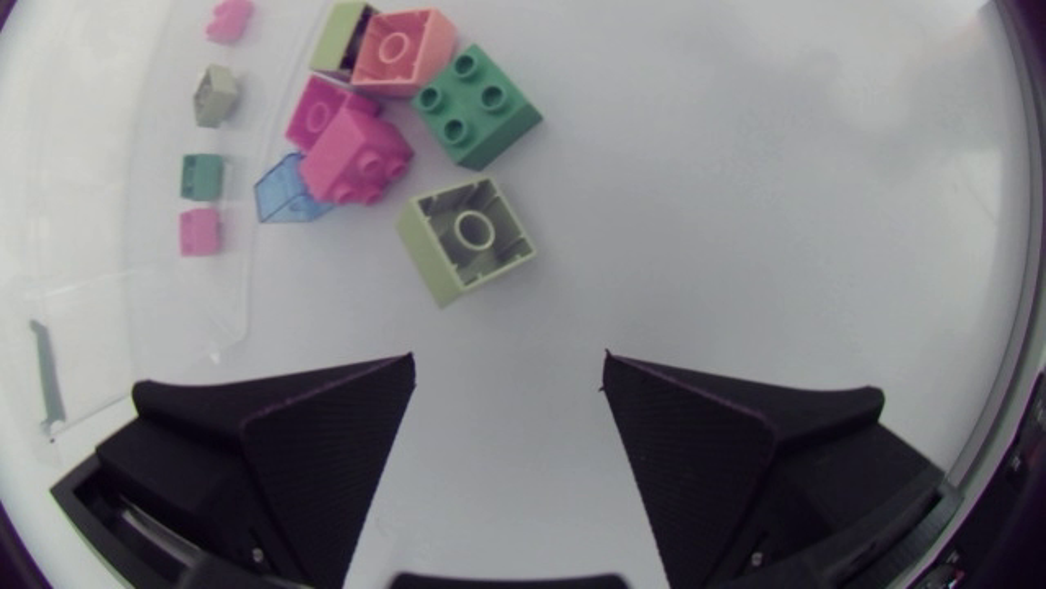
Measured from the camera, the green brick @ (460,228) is 4.5 inches away.
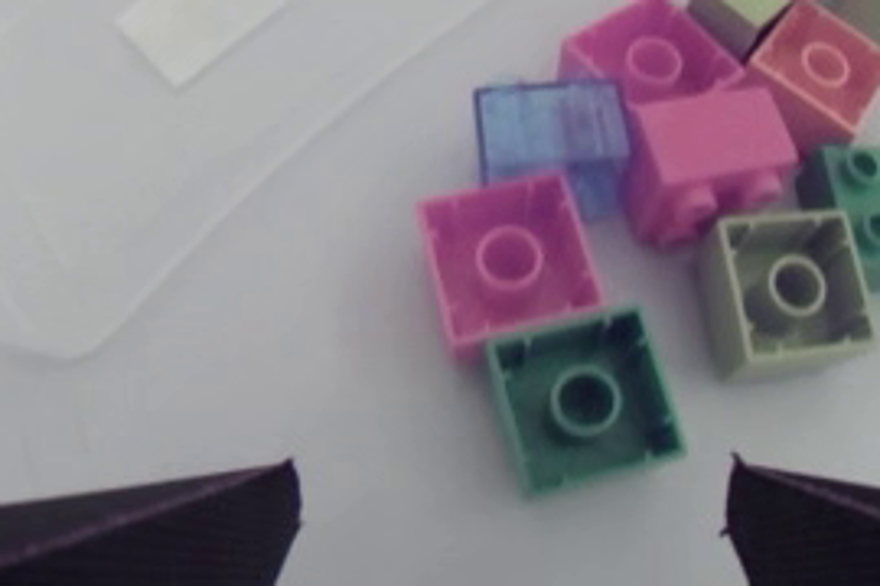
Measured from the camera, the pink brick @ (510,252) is 5.8 inches away.
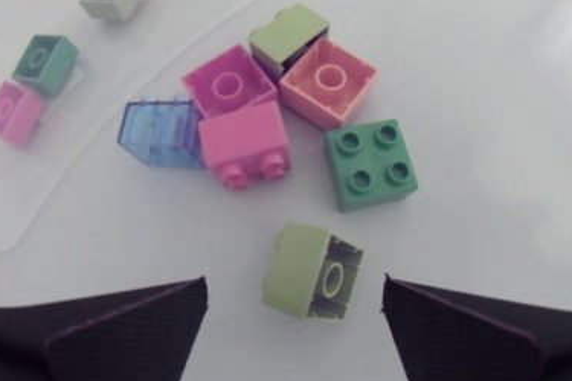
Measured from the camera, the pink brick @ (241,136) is 5.0 inches away.
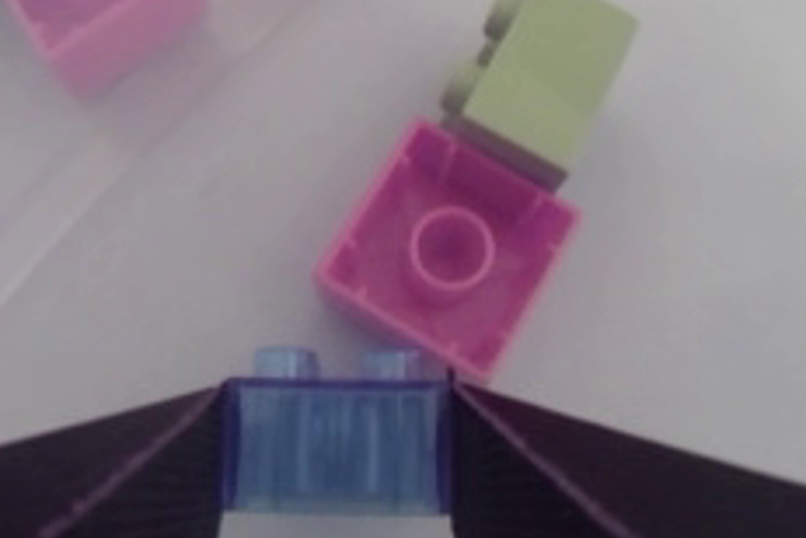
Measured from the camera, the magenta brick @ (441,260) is 4.9 inches away.
